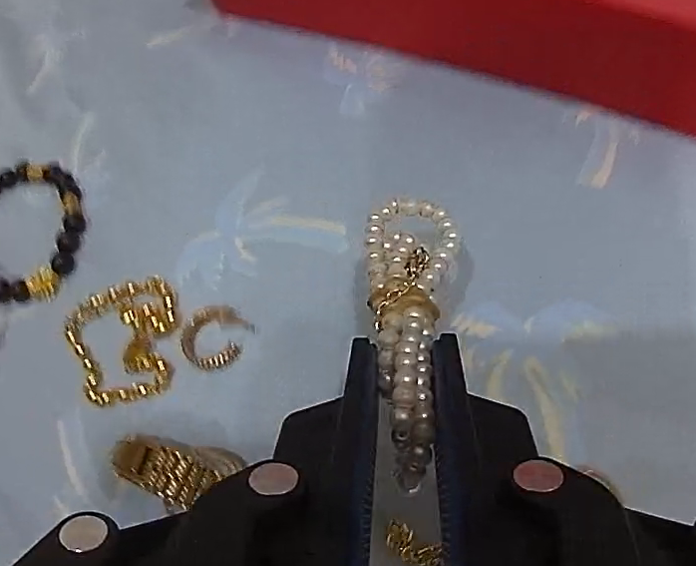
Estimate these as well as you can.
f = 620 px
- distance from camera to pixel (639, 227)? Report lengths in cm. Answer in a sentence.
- The distance between the lens and pixel (639, 227) is 16.2 centimeters.
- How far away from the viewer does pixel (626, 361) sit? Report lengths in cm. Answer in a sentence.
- The estimated depth of pixel (626, 361) from the camera is 14.3 centimeters.
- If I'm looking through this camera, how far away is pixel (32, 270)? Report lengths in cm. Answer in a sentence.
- The camera sees pixel (32, 270) at a depth of 19.3 centimeters.
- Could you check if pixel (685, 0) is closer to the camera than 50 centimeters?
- Yes.
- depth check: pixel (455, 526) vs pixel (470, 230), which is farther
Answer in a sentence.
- When pixel (455, 526) and pixel (470, 230) are compared by camera distance, the farther is pixel (470, 230).
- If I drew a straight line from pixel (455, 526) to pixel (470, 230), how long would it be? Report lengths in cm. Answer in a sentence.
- distance from pixel (455, 526) to pixel (470, 230) is roughly 11.1 centimeters
